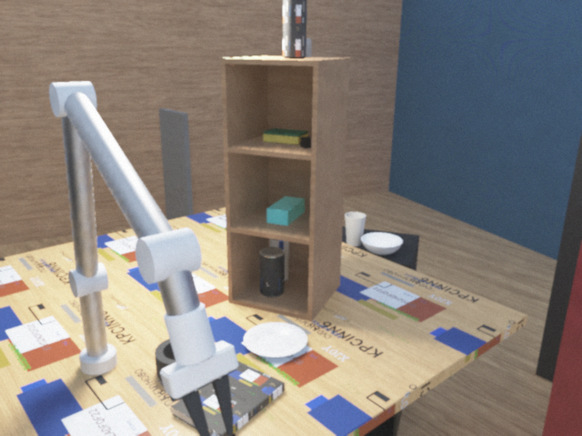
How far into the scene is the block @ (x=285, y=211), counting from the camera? 1.30 m
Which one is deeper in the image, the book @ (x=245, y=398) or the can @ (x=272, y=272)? the can
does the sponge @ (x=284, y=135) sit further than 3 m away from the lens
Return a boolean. false
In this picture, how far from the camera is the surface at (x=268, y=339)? 1.20 m
